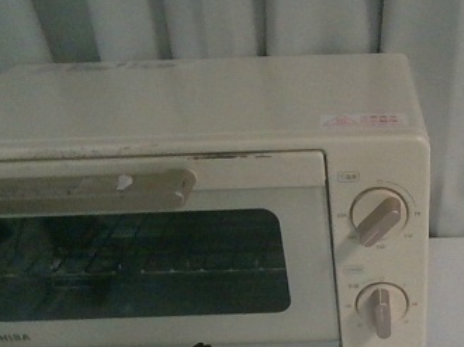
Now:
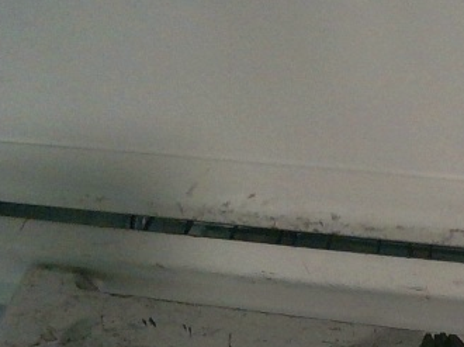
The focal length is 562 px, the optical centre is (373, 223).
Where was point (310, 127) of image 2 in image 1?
[80, 132]
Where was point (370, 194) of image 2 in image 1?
[95, 143]
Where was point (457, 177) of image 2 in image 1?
[125, 137]
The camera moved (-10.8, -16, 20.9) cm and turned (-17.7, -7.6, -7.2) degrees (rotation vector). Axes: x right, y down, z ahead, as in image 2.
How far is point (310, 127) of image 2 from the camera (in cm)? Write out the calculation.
Match in image 1: (80, 132)
Lens distortion: small
Without the rotation = (80, 132) rotated by (17.7, 7.6, 7.2) degrees = (168, -85)
Disparity in y = -85 - 127 = -212 px
Pixels from centre = -85 - 223 = -308 px
Depth = (focal length × move down - pixels from centre × move ahead) / disparity = (562 × (-16) - (-308) × 20.9) / (-212) = (-8992 - (-6437.2)) / (-212) = -2554.8 / (-212) = 12.1 cm
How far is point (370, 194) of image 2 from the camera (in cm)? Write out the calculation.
Match in image 1: (95, 143)
Lens distortion: small
Without the rotation = (95, 143) rotated by (17.7, 7.6, 7.2) degrees = (183, -71)
Disparity in y = -71 - 194 = -265 px
Pixels from centre = -71 - 223 = -294 px
Depth = (focal length × move down - pixels from centre × move ahead) / disparity = (562 × (-16) - (-294) × 20.9) / (-265) = (-8992 - (-6144.6)) / (-265) = -2847.4 / (-265) = 10.7 cm
